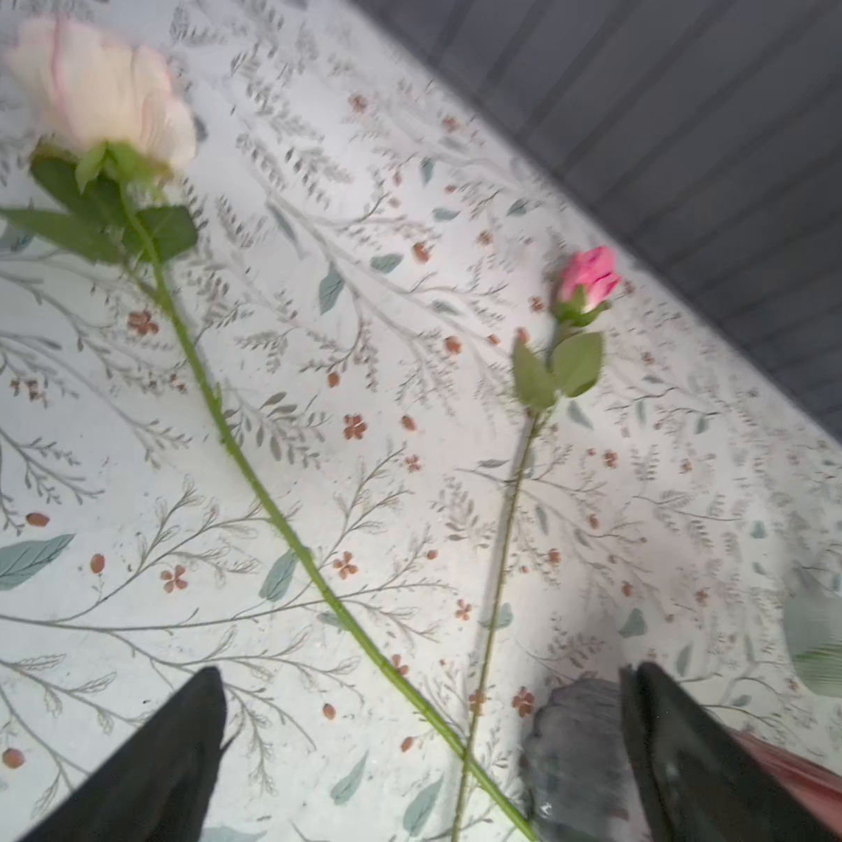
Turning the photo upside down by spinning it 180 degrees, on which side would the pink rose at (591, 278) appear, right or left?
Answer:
left
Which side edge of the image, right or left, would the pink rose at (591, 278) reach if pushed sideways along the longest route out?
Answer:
left
